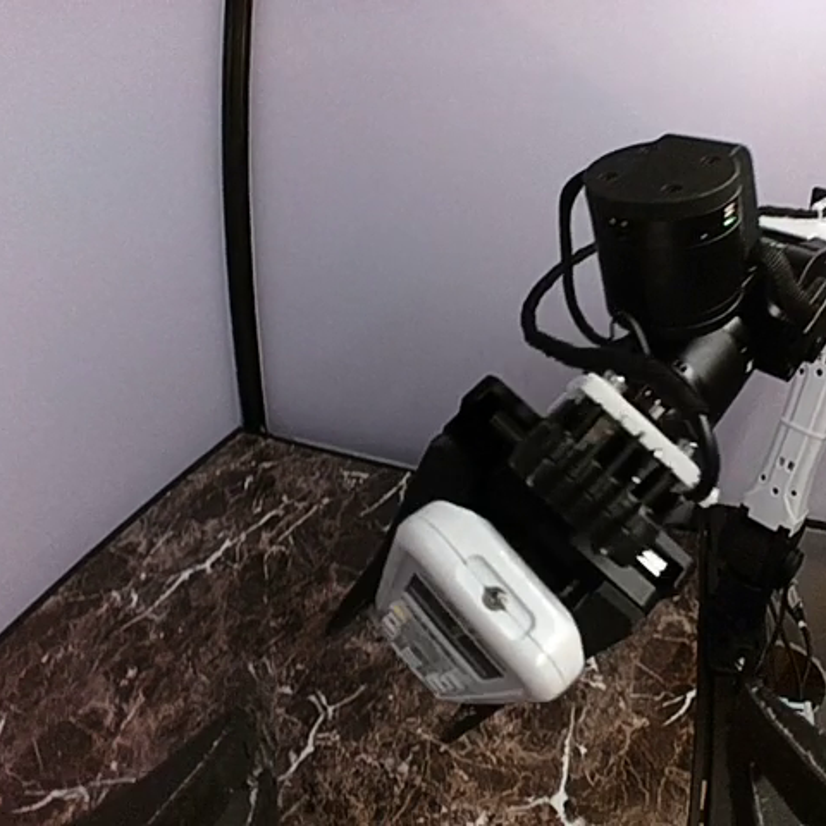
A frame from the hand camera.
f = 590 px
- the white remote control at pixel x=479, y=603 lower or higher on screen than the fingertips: Higher.
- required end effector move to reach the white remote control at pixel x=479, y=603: Left: 0.005 metres, then up: 0.007 metres, then forward: 0.026 metres.
